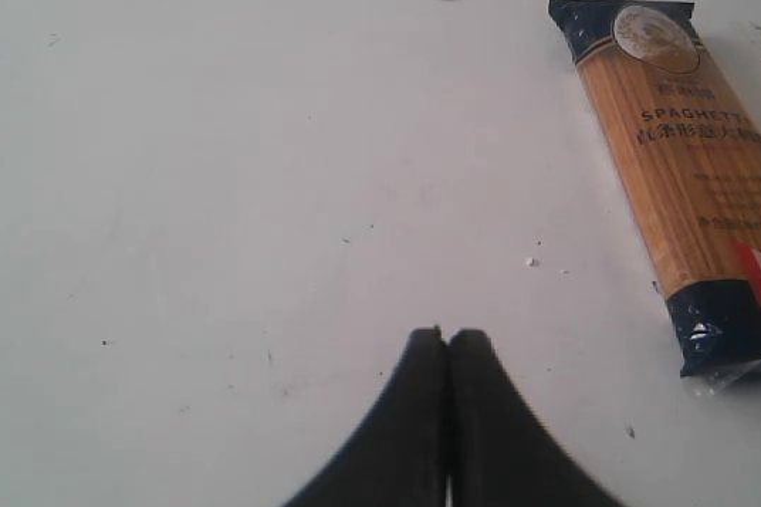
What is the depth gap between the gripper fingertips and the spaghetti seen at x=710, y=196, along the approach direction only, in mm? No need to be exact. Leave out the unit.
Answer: 228
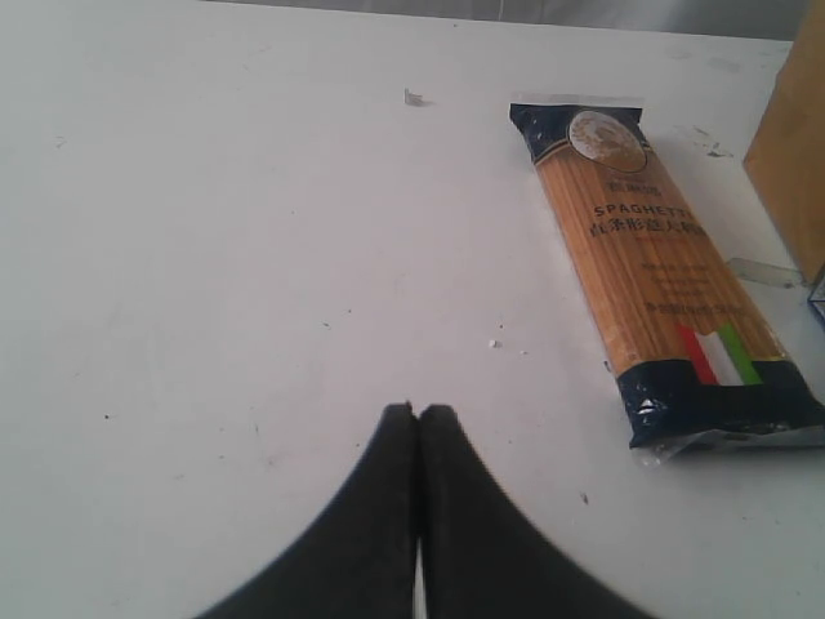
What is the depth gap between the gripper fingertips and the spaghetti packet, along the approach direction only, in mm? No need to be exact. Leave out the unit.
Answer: 229
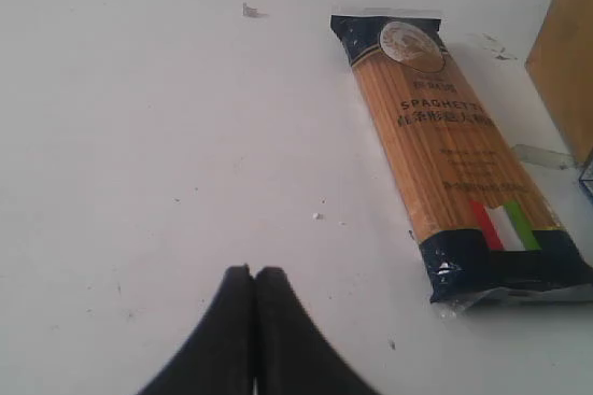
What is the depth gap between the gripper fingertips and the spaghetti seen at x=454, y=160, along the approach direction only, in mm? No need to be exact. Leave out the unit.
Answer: 233
